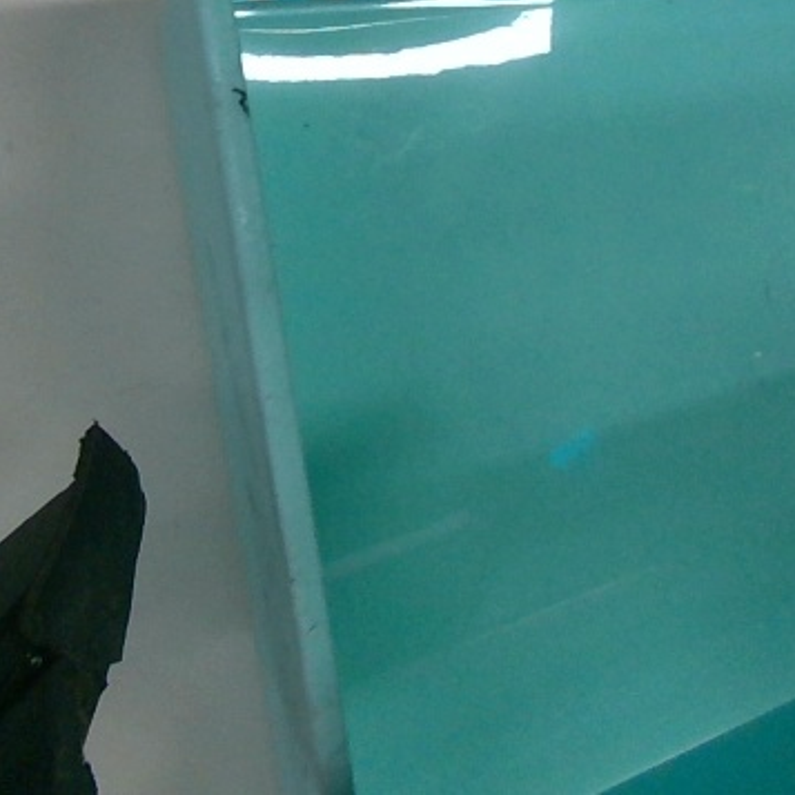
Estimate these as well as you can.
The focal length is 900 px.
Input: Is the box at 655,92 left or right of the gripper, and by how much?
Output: Right: 4.5 cm.
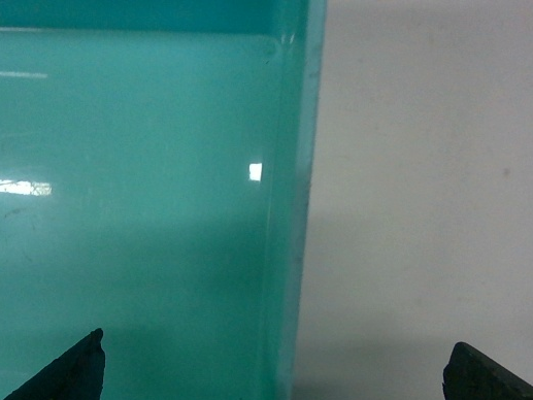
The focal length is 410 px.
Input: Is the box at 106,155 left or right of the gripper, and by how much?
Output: Left: 7.0 cm.
